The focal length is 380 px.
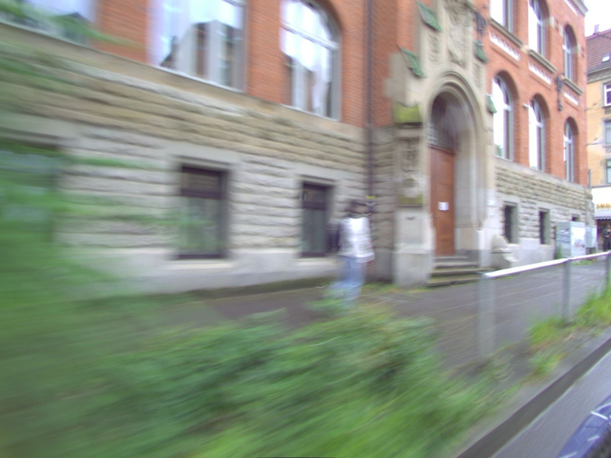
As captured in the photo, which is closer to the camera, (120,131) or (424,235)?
(120,131)

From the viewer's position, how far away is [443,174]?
11.1 m

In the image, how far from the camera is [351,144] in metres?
9.19

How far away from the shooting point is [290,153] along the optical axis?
314 inches

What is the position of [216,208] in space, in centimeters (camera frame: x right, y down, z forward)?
(-174, -37, 735)

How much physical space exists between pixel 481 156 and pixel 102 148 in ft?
32.8

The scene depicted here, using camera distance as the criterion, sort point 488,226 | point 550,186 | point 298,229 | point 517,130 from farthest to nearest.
point 550,186, point 517,130, point 488,226, point 298,229

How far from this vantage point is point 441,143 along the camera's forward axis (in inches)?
438

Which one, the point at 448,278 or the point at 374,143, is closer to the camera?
the point at 448,278

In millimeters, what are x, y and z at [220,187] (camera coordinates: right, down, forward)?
(-1653, -773, 7370)

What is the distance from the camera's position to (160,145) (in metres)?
6.30

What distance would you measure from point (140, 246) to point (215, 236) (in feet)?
5.18

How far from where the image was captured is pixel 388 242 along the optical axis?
29.8 feet

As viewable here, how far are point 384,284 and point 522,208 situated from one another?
25.5 ft

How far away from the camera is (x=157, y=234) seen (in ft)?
20.4

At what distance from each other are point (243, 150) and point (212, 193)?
100cm

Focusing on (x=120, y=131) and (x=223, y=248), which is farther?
(x=223, y=248)

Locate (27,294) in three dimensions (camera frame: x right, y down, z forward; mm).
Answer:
(-3761, 847, 5069)

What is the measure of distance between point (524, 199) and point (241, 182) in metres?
10.7

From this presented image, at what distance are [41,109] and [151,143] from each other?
1522 millimetres

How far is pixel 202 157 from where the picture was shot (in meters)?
6.77

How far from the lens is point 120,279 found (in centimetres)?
581

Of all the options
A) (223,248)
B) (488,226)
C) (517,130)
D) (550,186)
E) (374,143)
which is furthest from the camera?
(550,186)
